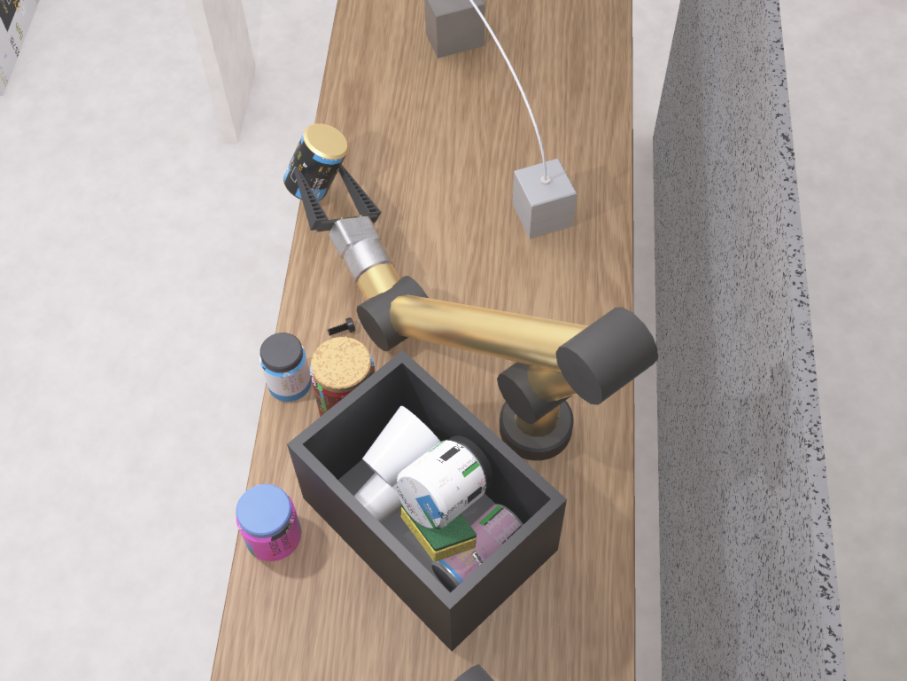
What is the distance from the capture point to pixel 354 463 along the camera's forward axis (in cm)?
162.2

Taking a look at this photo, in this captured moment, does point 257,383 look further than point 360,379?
Yes

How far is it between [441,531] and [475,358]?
13.05 inches

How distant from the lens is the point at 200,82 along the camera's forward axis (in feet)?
10.251

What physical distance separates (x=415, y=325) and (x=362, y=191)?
0.310 metres

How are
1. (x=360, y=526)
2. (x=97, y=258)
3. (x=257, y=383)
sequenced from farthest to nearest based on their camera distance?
(x=97, y=258) → (x=257, y=383) → (x=360, y=526)

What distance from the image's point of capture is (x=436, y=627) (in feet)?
4.820

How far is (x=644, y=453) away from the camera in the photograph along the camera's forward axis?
8.290ft

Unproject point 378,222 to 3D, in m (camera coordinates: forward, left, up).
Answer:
(1.858, 0.121, 0.191)

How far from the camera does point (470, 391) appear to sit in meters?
1.692

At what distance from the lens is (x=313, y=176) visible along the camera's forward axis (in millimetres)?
1789

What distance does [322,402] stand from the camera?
1575 mm

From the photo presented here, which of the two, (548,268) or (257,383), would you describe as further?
(257,383)

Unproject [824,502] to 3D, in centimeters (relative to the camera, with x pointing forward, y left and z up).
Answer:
(125.0, -40.3, -17.6)

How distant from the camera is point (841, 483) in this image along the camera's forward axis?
248.4 cm

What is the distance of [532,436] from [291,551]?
36.7 centimetres

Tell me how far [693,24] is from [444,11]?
2.158ft
